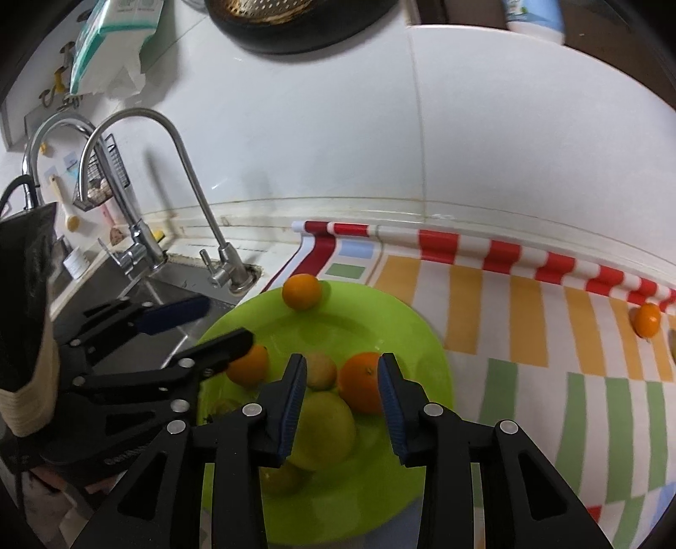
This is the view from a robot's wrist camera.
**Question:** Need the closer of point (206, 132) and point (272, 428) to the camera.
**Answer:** point (272, 428)

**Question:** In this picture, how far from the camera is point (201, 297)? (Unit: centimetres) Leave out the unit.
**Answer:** 16.8

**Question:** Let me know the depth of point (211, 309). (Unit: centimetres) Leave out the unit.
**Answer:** 31.3

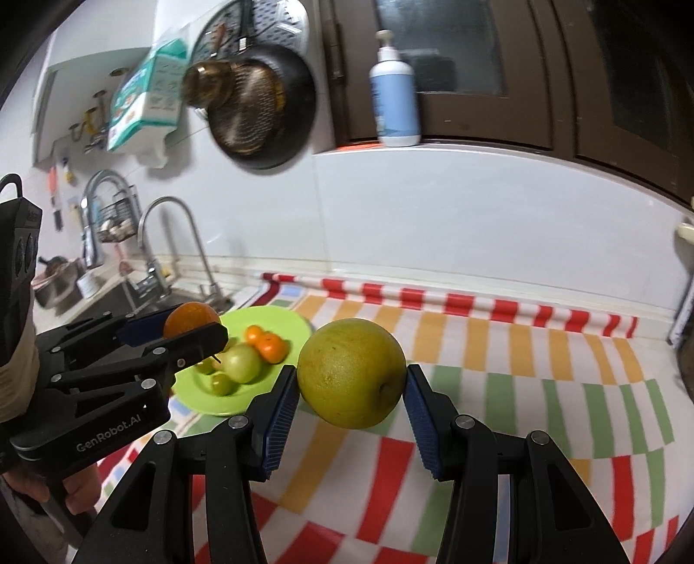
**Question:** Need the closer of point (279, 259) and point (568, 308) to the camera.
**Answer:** point (568, 308)

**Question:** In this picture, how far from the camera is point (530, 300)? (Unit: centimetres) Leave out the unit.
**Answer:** 33.9

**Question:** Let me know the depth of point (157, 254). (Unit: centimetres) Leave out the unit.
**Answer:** 69.8

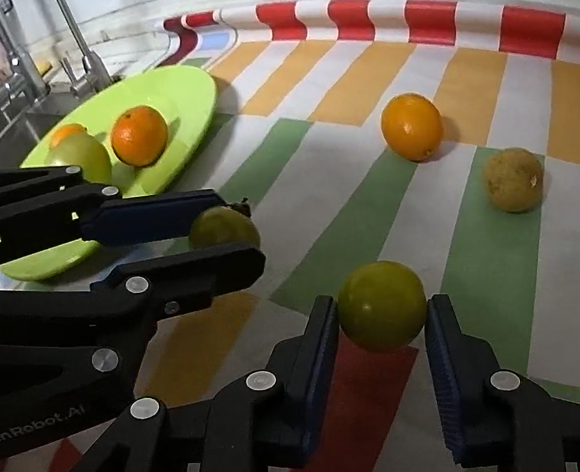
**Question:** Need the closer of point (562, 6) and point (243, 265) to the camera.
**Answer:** point (243, 265)

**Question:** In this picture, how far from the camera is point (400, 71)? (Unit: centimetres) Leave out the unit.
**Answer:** 24.6

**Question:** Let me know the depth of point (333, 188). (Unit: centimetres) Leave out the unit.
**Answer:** 19.6

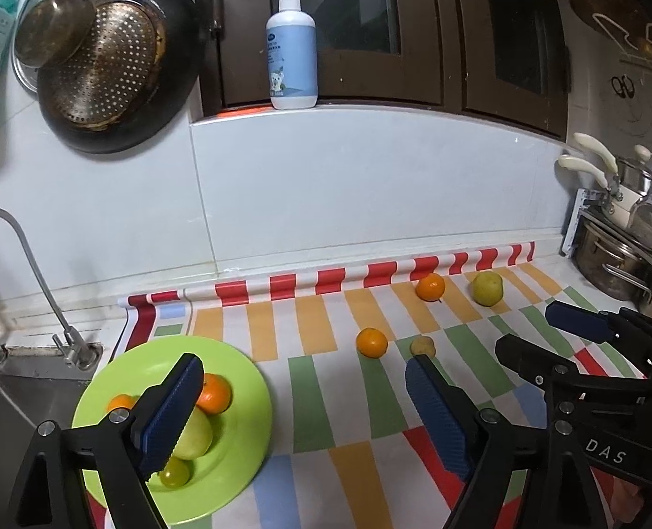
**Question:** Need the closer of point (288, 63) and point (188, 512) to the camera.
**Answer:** point (188, 512)

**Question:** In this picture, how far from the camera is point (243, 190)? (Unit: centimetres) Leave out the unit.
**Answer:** 33.6

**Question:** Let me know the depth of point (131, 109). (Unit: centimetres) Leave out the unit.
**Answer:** 21.8

